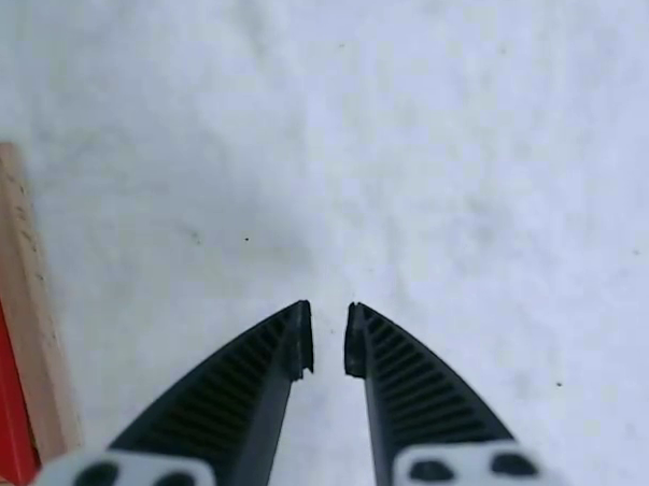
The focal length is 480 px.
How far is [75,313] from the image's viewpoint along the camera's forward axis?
157 millimetres

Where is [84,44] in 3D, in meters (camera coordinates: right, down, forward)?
(-0.066, -0.055, 0.137)

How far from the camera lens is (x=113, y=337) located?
15.8cm

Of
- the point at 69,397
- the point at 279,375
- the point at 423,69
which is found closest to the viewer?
the point at 279,375

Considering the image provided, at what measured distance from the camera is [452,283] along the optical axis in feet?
0.481

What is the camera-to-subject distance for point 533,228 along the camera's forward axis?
14.1cm

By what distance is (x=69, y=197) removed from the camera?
0.148 m

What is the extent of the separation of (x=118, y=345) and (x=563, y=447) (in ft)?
0.488

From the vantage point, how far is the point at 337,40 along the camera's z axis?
0.133m

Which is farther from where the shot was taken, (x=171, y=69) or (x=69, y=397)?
(x=69, y=397)

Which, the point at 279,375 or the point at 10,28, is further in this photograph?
the point at 10,28

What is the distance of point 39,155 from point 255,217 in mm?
66

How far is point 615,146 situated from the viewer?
0.134 meters

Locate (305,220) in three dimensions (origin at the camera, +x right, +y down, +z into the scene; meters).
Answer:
(-0.006, -0.007, 0.145)

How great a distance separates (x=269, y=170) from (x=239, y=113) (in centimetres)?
1.8

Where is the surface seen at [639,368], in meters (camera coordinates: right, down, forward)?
(0.098, 0.039, 0.149)

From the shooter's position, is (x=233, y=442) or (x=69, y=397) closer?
(x=233, y=442)

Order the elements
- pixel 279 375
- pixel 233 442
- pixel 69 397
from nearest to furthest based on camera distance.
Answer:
pixel 233 442 < pixel 279 375 < pixel 69 397

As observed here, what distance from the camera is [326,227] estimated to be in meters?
0.145

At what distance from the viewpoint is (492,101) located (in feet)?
0.439

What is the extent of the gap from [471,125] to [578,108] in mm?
29

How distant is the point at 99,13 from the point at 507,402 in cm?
16.7

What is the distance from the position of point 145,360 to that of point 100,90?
0.276 feet
